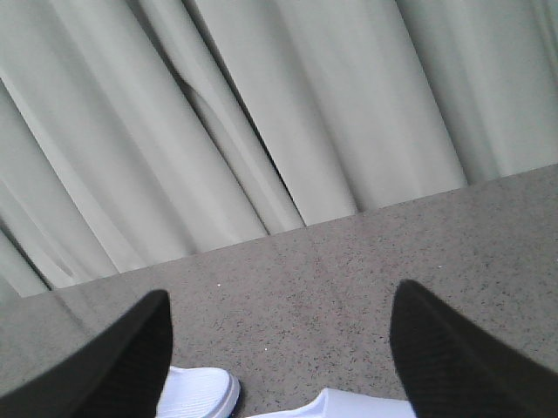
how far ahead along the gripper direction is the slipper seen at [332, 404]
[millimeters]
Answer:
Approx. 153 mm.
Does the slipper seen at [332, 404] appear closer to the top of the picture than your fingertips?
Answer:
No.
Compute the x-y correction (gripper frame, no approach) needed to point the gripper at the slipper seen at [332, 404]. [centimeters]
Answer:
Right by 4.0 cm / down by 19.0 cm.
